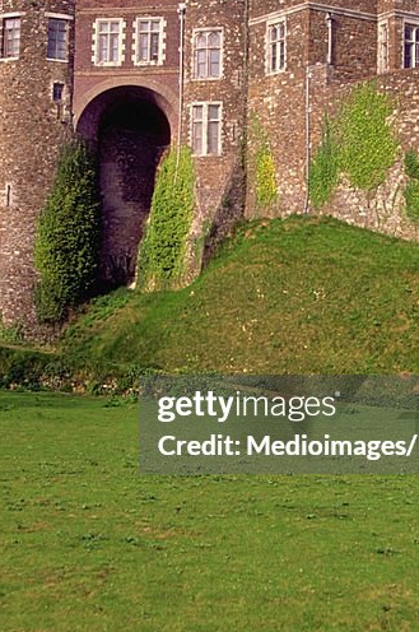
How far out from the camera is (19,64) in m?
42.5

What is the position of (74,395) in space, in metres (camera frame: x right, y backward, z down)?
(-3.94, -32.63, 2.29)

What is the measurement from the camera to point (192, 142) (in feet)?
135

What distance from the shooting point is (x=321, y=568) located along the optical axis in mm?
11461

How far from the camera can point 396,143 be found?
35.6 m

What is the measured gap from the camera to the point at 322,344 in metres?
30.4

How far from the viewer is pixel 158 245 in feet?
137

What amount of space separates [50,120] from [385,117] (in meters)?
13.8

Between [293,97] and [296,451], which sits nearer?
[296,451]

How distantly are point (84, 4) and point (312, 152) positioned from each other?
11860 mm

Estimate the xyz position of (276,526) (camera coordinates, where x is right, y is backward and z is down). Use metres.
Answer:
(0.82, -13.55, 2.52)

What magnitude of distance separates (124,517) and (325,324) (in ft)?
58.9

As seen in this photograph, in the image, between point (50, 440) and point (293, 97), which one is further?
point (293, 97)

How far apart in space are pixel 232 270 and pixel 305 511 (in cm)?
2230

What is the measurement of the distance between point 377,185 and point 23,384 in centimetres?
1316

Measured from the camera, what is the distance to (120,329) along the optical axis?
38.6 m

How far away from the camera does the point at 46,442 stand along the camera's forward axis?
2120 centimetres

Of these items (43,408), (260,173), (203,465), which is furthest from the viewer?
(260,173)

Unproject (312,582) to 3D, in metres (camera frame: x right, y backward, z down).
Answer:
(1.00, -10.90, 2.55)

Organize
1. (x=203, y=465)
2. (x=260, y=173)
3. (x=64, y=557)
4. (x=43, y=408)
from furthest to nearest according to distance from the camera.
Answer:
(x=260, y=173)
(x=43, y=408)
(x=203, y=465)
(x=64, y=557)

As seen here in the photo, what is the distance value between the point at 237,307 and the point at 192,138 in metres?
9.56

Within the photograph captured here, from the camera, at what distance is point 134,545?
12.4 metres

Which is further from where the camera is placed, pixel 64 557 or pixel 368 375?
pixel 368 375
